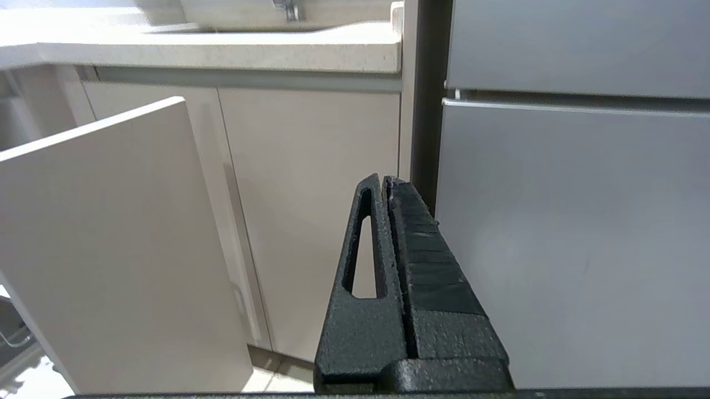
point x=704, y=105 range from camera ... 14.0 inches
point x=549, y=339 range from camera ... 20.7 inches
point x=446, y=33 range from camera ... 16.4 inches
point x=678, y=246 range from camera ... 16.2 inches
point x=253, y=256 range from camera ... 30.2 inches
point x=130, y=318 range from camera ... 20.3 inches
